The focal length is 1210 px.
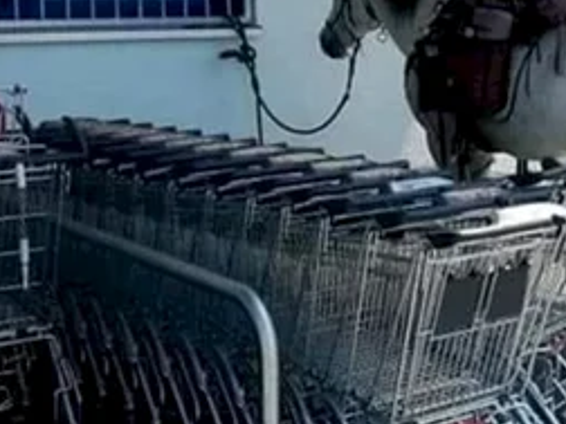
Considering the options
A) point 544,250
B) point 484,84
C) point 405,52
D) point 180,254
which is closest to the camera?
point 544,250

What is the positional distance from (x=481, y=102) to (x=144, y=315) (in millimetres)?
1814

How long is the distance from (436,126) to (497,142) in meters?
0.27

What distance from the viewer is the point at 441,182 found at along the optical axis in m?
2.97

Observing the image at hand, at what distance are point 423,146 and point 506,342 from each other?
13.1ft

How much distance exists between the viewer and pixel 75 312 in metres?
3.75

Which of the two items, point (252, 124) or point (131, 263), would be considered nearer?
point (131, 263)

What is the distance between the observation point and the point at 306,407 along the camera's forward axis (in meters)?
2.99

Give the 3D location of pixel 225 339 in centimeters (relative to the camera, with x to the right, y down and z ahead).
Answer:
(-15, 34, 330)

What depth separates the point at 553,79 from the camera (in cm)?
467

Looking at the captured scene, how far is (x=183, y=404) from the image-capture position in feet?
11.6

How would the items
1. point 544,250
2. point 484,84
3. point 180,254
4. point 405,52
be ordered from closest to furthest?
point 544,250 < point 180,254 < point 484,84 < point 405,52

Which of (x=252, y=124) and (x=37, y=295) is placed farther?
(x=252, y=124)

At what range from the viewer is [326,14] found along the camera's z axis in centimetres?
628

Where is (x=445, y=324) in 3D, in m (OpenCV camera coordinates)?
(0.37, 0.25, 2.71)

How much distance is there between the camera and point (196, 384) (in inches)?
136

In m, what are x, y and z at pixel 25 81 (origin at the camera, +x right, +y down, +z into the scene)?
(-1.12, -0.58, 5.47)

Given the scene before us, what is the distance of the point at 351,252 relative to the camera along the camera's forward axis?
281 centimetres

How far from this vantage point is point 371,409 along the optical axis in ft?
9.15

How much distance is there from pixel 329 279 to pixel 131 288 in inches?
33.3

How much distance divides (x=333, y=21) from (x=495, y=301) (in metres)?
3.12

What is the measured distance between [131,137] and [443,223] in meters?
1.61

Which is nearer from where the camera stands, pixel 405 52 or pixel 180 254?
pixel 180 254
